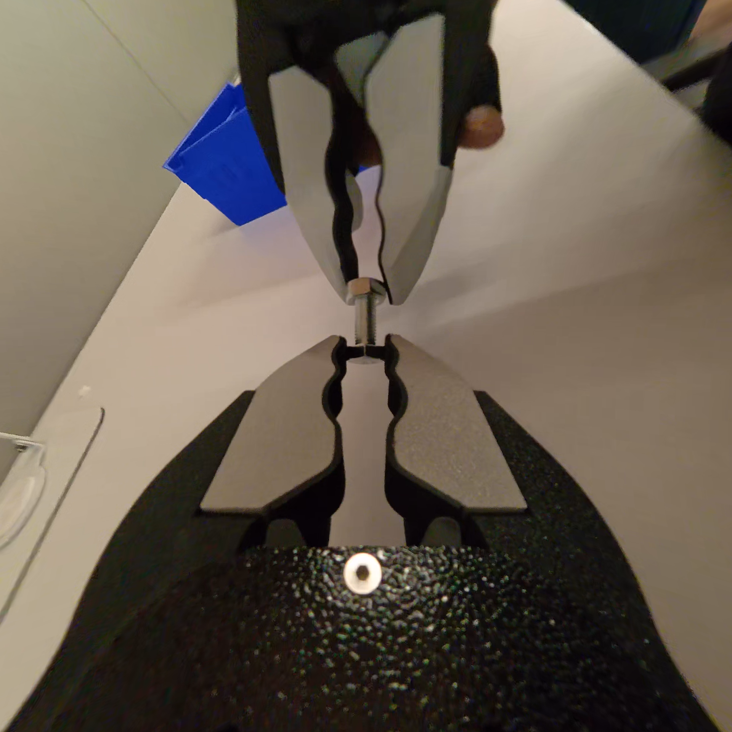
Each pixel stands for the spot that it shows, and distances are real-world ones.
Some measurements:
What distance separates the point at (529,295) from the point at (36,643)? About 426 mm.
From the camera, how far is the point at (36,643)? About 231 mm.
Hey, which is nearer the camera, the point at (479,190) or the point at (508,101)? The point at (479,190).
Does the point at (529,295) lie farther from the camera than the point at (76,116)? No.
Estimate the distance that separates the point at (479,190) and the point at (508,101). About 116 mm.
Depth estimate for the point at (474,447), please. About 78 mm.
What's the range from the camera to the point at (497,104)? About 111 mm.
